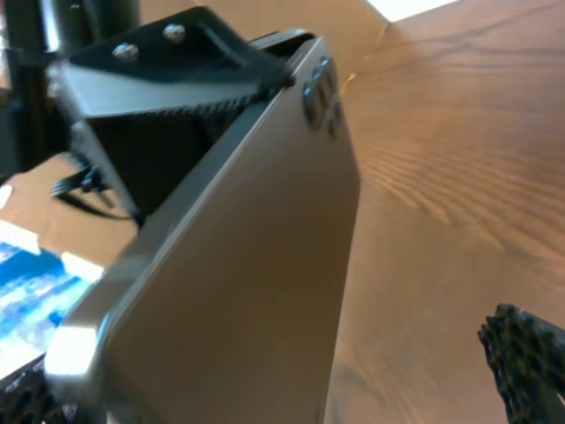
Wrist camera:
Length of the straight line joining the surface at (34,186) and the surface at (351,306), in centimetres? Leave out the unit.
67.4
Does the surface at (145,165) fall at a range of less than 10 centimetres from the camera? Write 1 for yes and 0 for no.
0
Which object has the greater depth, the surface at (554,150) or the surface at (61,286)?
surface at (61,286)
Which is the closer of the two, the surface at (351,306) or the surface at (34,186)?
surface at (351,306)
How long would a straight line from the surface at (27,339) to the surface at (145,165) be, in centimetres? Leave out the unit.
91.8
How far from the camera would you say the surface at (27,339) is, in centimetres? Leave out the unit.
85.1
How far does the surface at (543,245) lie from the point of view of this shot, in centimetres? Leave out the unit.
30.8
